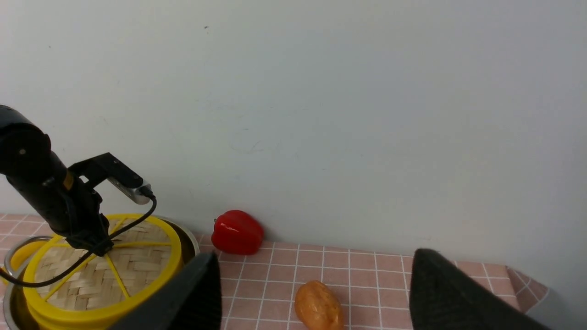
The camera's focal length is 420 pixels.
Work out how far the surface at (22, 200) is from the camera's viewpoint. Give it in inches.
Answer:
34.5 inches.
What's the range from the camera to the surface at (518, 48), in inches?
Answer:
22.0 inches.
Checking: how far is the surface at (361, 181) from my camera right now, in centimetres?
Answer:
71.7 centimetres.
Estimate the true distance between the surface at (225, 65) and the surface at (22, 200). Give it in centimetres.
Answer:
57.1 centimetres.
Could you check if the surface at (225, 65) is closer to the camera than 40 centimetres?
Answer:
No.
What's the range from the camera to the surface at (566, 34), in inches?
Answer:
21.2 inches.
